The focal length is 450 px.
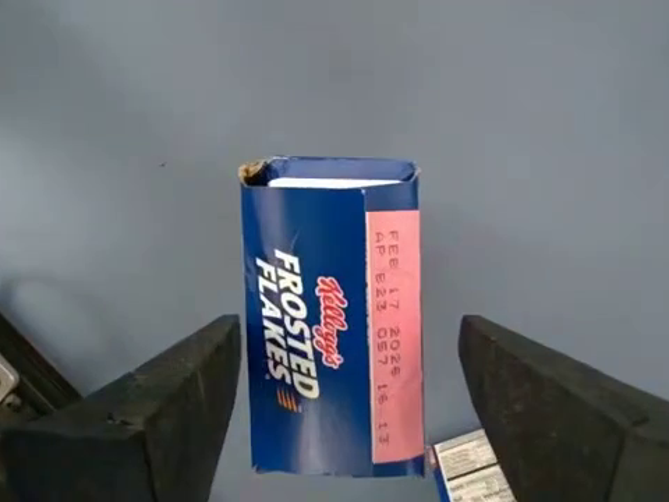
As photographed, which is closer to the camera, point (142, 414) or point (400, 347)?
point (142, 414)

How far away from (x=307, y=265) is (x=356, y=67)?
149 mm

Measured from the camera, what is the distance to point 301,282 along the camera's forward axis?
95mm

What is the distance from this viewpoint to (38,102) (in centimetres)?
22.0

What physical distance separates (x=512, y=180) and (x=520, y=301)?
5.7 cm

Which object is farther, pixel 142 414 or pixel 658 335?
pixel 658 335

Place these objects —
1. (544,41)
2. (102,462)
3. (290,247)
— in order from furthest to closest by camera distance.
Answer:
1. (544,41)
2. (290,247)
3. (102,462)

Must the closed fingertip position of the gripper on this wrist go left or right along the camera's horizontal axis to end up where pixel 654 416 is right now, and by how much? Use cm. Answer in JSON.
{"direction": "right", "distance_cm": 3.9}

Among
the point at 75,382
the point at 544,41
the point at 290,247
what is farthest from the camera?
the point at 75,382

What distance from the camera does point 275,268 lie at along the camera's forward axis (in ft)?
0.313

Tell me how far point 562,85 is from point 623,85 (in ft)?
0.087

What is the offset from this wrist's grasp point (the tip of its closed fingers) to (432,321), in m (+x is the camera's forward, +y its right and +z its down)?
(0.112, 0.043, 0.014)

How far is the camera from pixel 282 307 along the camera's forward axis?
9.6 cm

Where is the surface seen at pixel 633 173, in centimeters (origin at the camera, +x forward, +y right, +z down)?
(21.1, 13.6, -3.5)

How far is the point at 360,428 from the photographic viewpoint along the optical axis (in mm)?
96

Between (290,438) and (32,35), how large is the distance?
238 mm

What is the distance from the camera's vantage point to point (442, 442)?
0.218 metres

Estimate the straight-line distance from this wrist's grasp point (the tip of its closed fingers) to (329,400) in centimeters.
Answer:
1.9

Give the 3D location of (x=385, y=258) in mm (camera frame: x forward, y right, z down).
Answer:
(93, 10, 2)

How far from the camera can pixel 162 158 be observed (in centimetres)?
22.0

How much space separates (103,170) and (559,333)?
0.778 feet

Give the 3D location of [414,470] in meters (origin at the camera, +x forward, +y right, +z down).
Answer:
(0.098, 0.017, 0.048)

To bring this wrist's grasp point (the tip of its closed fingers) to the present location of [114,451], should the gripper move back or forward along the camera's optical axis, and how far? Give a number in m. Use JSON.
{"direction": "back", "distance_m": 0.059}

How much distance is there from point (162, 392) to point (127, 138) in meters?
0.188

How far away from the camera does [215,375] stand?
0.085m

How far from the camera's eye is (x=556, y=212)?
0.703 ft

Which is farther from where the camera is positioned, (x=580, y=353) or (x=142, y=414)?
(x=580, y=353)
